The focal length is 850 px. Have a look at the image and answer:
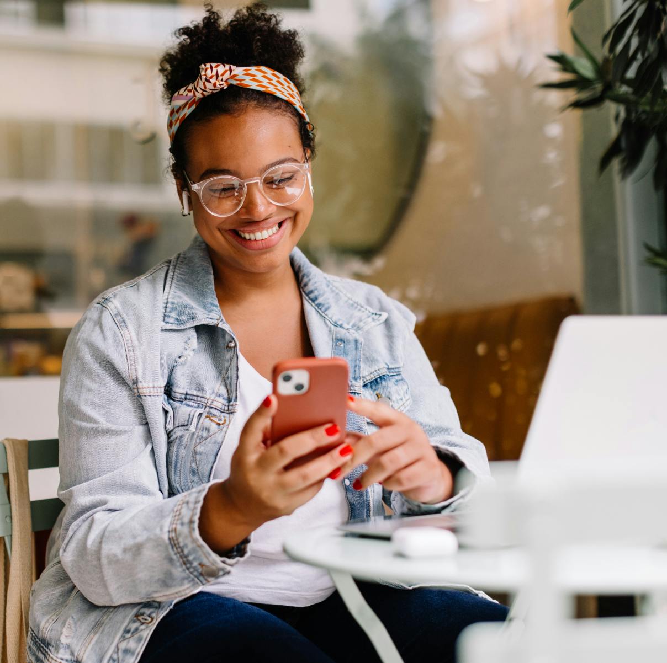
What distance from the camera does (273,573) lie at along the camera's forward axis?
1217mm

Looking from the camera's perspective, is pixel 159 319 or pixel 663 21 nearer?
pixel 159 319

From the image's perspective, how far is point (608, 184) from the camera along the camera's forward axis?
10.2ft

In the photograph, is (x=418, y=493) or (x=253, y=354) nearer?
(x=418, y=493)

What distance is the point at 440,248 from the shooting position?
3.55 m

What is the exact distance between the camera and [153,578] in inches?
40.9

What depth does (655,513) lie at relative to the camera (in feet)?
1.80

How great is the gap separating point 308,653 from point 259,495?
0.25m

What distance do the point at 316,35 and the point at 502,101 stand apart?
2.83 feet

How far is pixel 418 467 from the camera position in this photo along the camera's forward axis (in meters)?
1.08

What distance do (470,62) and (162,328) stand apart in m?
2.68

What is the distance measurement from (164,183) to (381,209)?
0.95m

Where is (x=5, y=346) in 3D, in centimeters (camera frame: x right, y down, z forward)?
(-134, 6, 345)

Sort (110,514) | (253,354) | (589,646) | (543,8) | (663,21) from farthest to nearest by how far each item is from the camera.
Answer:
(543,8), (663,21), (253,354), (110,514), (589,646)

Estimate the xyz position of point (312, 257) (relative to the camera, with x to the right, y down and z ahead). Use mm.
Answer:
(-90, -315, 3602)

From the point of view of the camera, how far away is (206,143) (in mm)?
1310

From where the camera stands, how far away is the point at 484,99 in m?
3.53

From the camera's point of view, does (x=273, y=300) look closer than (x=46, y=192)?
Yes

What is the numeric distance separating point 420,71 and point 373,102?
0.24 meters

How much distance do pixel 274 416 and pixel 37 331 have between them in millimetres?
2876

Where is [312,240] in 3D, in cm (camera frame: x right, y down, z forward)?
(-9, -39, 362)

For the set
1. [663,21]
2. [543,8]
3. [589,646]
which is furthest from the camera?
[543,8]

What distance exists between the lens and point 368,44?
3682 mm
